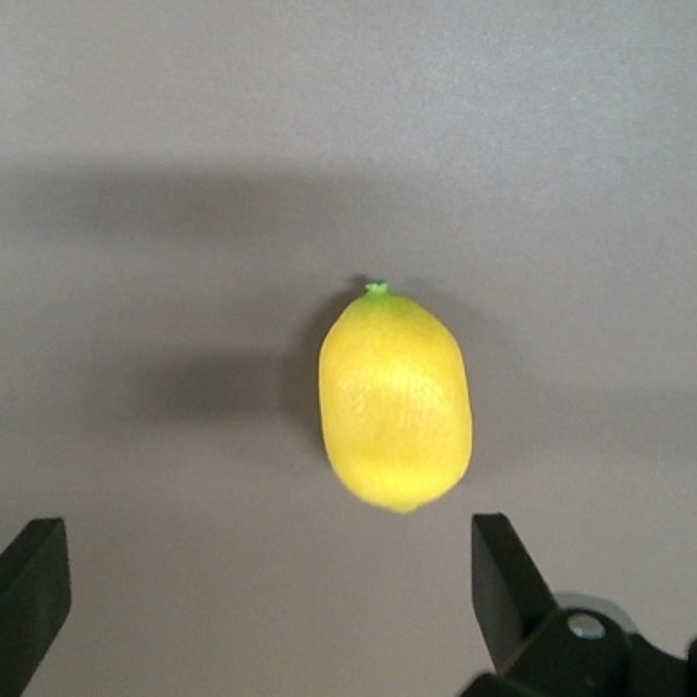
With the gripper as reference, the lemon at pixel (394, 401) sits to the right.
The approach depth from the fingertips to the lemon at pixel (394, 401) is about 82 mm.
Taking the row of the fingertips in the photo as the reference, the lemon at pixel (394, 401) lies above it.
